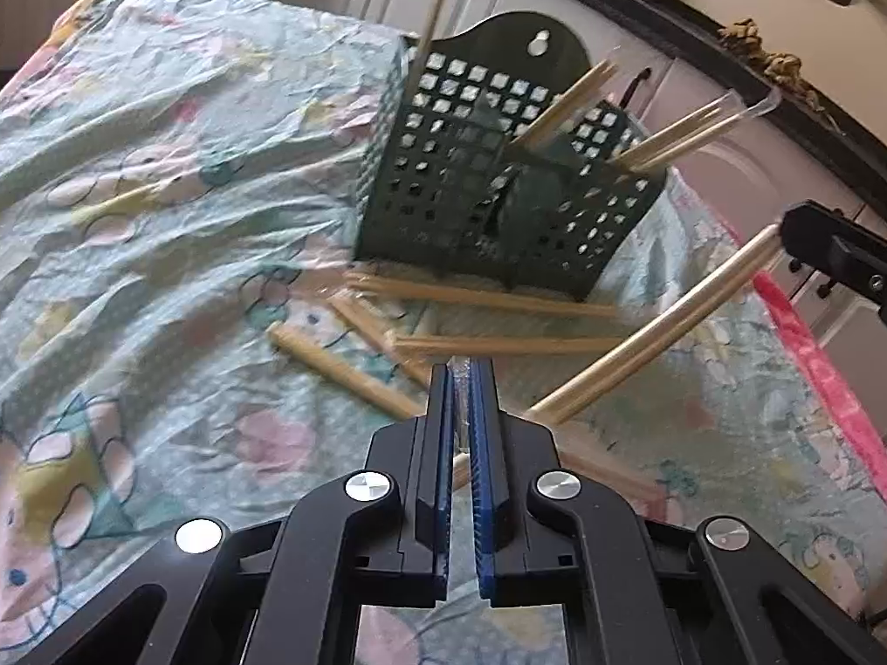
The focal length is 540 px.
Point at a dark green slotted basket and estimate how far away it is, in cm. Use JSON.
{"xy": [455, 202], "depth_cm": 31.1}
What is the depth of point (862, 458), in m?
0.365
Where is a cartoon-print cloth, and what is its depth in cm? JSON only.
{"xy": [48, 375], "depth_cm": 18.0}
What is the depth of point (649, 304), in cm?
41.0
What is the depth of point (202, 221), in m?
0.291
